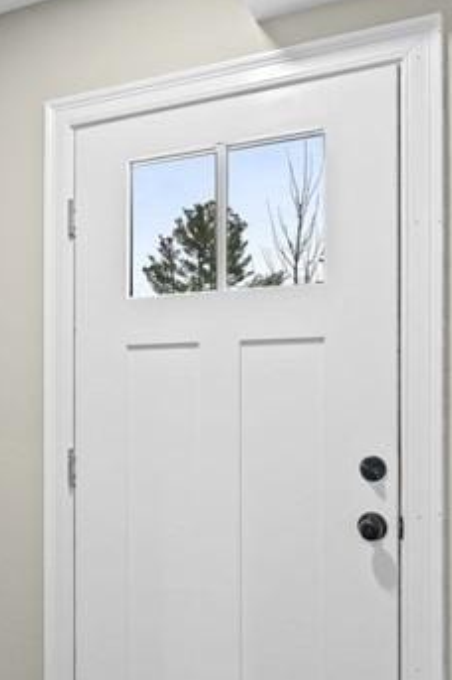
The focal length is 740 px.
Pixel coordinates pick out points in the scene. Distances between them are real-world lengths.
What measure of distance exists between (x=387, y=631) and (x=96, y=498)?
0.87 metres

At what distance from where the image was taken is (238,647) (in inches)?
75.7

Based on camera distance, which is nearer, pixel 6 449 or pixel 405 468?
pixel 405 468

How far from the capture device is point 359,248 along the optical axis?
1.88 m

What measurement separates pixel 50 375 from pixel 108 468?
0.33 m

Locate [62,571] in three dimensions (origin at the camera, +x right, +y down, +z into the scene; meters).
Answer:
(-0.49, 0.69, 2.10)

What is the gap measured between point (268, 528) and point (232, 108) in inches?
44.3

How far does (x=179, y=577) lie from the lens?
6.56ft

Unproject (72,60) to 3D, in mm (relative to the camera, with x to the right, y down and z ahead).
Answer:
(-464, -824, 2221)

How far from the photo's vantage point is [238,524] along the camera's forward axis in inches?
76.6

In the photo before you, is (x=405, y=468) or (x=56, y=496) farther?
(x=56, y=496)

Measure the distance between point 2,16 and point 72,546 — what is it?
65.1 inches

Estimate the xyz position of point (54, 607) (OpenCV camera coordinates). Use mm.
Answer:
(-511, 798, 2091)

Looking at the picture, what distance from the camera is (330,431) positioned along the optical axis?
1.88 meters

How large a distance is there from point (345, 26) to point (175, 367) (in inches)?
37.8

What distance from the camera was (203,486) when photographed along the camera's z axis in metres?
1.98

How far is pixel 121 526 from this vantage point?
81.2 inches

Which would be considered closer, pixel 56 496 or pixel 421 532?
pixel 421 532

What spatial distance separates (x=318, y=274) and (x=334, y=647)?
94 cm

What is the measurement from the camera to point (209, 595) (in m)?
1.96

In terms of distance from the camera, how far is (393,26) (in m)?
1.88
